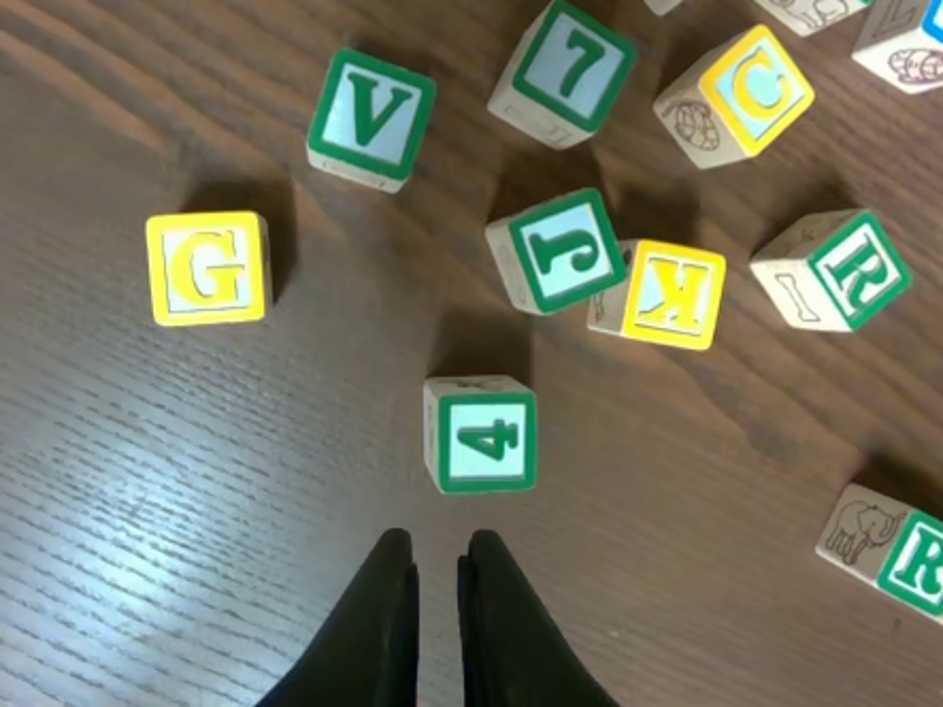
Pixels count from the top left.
Looking down the gripper's axis, how far ahead of the tips is the yellow-faced wooden cube near (207, 248)? Measure in inches. Roughly is fine. Return JSON.
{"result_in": 4}

If the jaws kept going straight ahead, would they pass within 1.3 in of the yellow-faced wooden cube near (207, 248)? Return JSON.
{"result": false}

